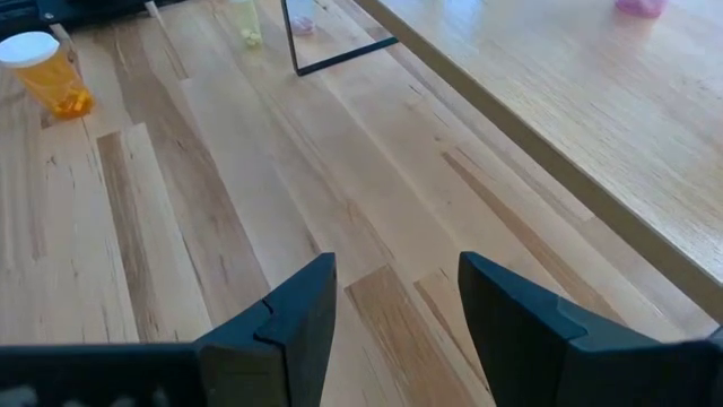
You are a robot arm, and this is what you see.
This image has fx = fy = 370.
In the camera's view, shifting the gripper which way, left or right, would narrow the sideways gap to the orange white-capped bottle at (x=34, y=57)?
left
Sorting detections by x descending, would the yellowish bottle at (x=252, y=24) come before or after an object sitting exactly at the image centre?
after
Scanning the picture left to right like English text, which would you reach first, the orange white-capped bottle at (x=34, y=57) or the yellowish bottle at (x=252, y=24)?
the orange white-capped bottle
